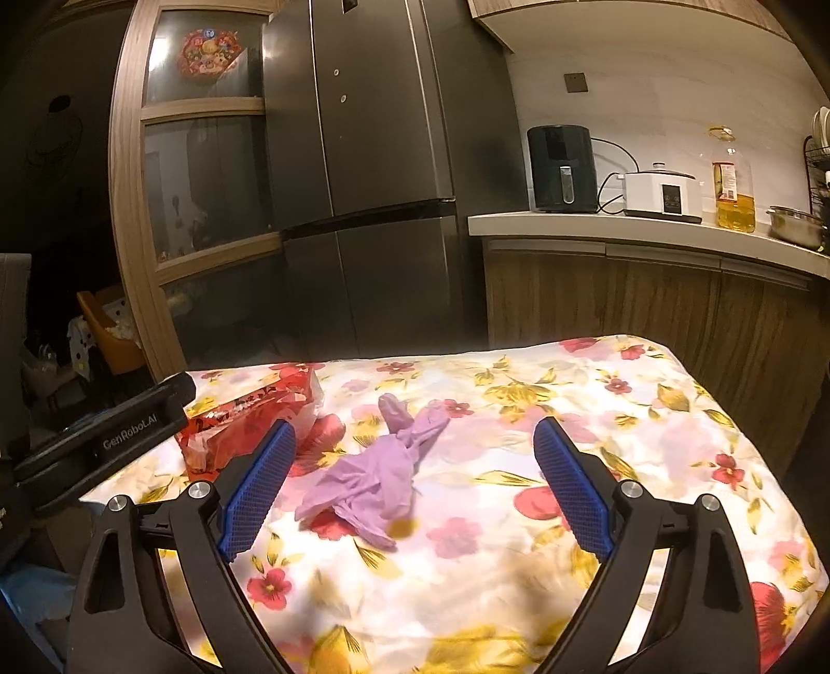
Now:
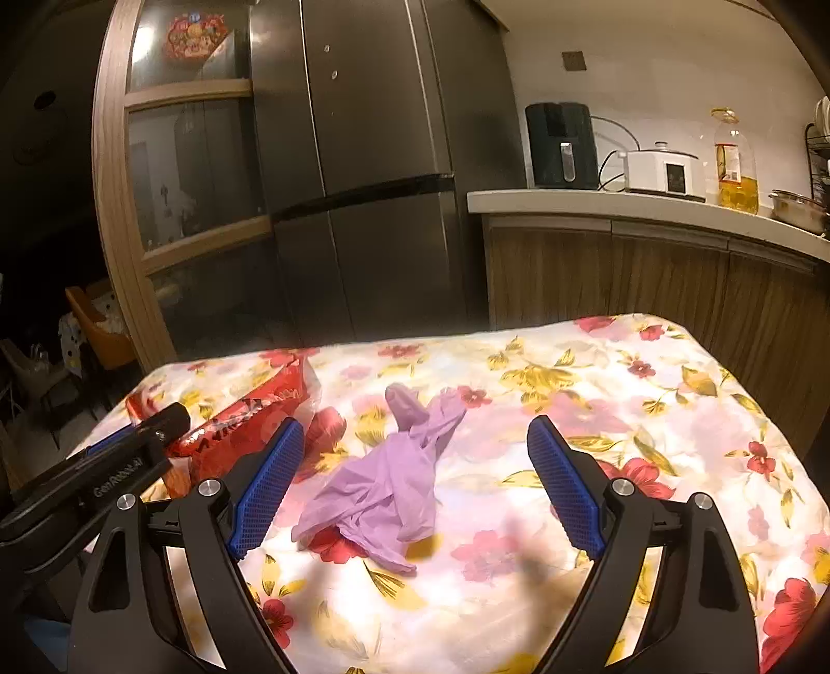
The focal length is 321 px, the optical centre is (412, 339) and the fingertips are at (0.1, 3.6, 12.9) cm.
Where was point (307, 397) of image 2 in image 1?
[311, 401]
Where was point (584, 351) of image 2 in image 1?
[566, 370]
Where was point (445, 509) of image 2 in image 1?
[424, 499]
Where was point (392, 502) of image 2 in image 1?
[379, 489]
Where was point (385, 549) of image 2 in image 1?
[371, 526]
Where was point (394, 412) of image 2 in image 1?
[385, 418]
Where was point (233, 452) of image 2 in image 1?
[245, 438]
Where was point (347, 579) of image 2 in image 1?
[339, 553]
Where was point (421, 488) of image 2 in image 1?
[401, 477]
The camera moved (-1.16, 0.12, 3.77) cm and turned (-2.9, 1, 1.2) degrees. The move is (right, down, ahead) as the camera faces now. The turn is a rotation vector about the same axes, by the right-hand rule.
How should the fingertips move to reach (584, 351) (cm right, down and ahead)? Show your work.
Same point in image 1: (566, 370)
Lens distortion: too large to triangulate
Estimated depth ≈ 31.1 cm
Right of the camera ≈ 18.6 cm
Down from the camera ≈ 1.3 cm
From the fingertips = (right, down, depth) − fingertips = (18.6, 1.3, 31.1) − (0.1, 3.6, 12.9) = (18.5, -2.3, 18.2) cm
Would closing now pinch that exact spot? no
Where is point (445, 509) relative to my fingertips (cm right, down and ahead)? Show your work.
Same point in image 1: (424, 499)
Lens distortion: large, but it has little effect on this depth
With the camera's turn undone = (424, 499) rotated by (2.9, -1, -1.2) degrees = (421, 479)
Parallax in y = 479 − 509 = -30 px
Pixels from centre = 479 − 339 = 140 px
Depth = (focal length × move down − pixels from centre × move ahead) ÷ parallax = (321 × 0.12 − 140 × 3.77) ÷ (-30) = (38.52 − 527.8) ÷ (-30) = -489.28 ÷ (-30) = 16.3 cm
Right of the camera ≈ 1.9 cm
Down from the camera ≈ 9.7 cm
From the fingertips = (right, down, depth) − fingertips = (1.9, 9.7, 16.3) − (0.1, 3.6, 12.9) = (1.8, 6.1, 3.4) cm
Would closing now pinch that exact spot? no
